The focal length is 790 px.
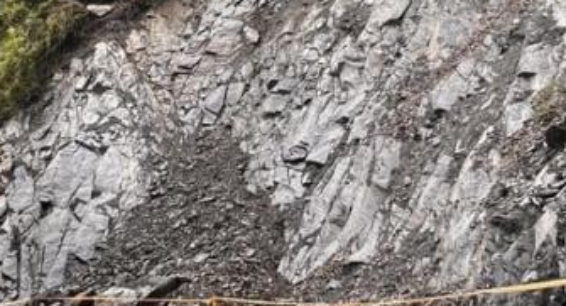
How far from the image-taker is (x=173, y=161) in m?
17.7

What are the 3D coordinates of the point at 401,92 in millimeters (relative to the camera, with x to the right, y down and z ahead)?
(2349, -1206, 15644)

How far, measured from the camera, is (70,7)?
1951 cm

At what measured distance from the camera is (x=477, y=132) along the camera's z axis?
13.5 m

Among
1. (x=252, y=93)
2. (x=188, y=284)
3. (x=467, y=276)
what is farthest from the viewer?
(x=252, y=93)

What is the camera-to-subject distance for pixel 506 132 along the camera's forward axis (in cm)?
1285

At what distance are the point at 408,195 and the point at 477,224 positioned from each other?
2131mm

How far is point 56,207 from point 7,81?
4.33 metres

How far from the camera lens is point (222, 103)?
18617 millimetres

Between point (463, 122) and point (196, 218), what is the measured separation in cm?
576

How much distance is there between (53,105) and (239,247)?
649 cm

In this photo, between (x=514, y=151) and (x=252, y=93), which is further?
(x=252, y=93)

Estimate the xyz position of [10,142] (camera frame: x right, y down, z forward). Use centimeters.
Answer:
(-640, -24, 1858)

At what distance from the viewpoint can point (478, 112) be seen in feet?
45.6

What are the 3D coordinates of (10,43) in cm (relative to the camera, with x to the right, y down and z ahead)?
(-667, -269, 1939)

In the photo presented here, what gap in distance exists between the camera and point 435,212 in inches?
510

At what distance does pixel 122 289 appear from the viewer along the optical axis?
14.4m

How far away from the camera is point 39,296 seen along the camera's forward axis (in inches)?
600

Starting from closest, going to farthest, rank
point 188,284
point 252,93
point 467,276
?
point 467,276
point 188,284
point 252,93

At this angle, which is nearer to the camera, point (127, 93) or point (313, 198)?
point (313, 198)

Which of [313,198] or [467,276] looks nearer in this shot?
[467,276]

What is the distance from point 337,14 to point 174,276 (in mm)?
7254

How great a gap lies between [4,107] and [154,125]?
3.90 m
